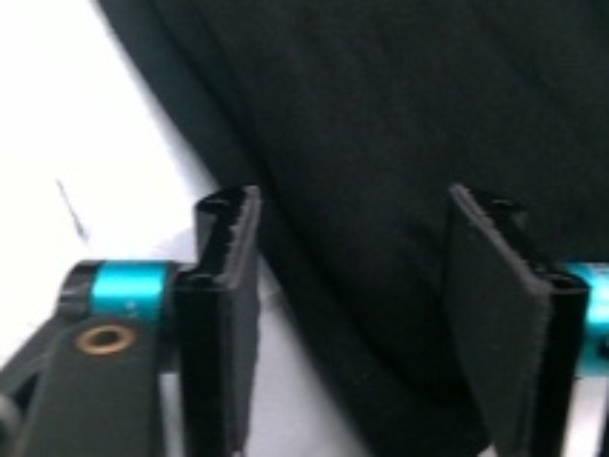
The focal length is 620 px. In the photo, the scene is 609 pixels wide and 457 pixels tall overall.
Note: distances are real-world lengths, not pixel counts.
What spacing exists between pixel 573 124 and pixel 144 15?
0.300 ft

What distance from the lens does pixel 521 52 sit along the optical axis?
0.441 ft

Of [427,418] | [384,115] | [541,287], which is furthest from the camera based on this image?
[384,115]

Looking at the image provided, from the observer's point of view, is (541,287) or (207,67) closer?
(541,287)

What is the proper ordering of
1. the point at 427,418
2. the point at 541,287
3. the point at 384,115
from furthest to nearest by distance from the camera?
the point at 384,115
the point at 427,418
the point at 541,287

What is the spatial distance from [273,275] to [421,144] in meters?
0.038

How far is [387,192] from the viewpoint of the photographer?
104 mm

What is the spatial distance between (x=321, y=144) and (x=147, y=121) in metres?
0.041

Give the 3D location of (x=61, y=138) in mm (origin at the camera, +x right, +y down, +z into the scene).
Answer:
(-48, -18, 120)

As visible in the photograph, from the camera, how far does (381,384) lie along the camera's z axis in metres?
0.093

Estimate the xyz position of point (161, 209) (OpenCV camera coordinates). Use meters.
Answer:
(-0.027, -0.004, 0.117)

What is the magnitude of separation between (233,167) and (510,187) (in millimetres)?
49

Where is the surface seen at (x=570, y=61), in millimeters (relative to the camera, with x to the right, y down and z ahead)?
(59, -37, 137)

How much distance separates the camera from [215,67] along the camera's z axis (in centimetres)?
11.4

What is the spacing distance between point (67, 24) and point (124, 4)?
1.3cm

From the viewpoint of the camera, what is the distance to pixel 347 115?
11.2 centimetres

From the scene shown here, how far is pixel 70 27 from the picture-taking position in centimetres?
13.4

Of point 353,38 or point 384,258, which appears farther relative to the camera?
point 353,38

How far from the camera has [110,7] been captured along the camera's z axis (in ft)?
0.441

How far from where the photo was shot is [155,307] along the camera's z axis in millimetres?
74

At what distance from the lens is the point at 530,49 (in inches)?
5.35

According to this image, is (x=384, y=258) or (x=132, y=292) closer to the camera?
(x=132, y=292)
